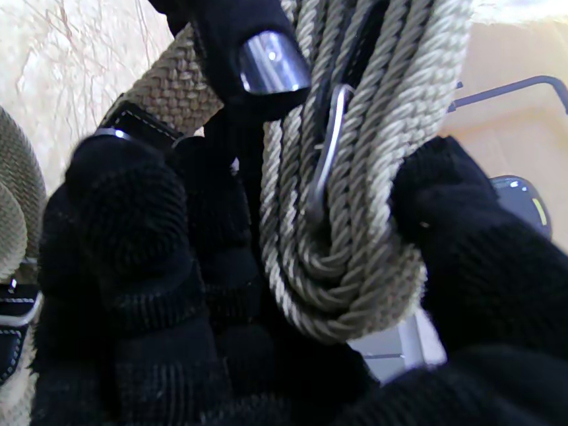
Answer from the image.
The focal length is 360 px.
What's the range from the camera to the surface at <113, 33>? Answer: Roughly 15.3 inches.
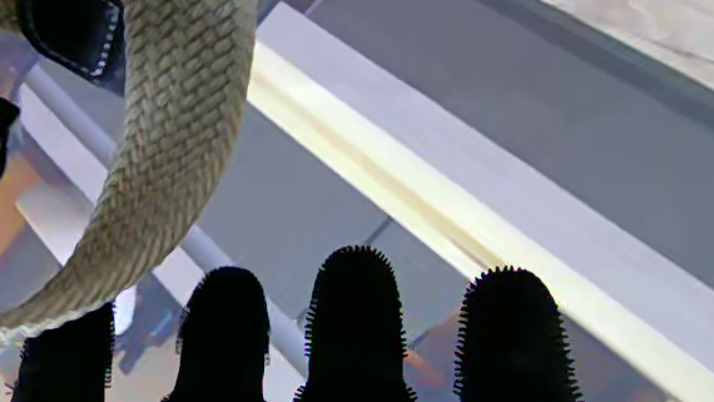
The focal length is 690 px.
What's the range from the camera to the surface at <5, 187>? Answer: Roughly 19.7 inches.
